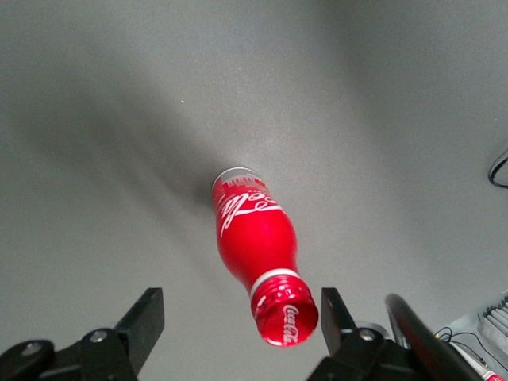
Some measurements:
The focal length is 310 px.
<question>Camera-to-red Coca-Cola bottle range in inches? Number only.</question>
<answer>6.6</answer>
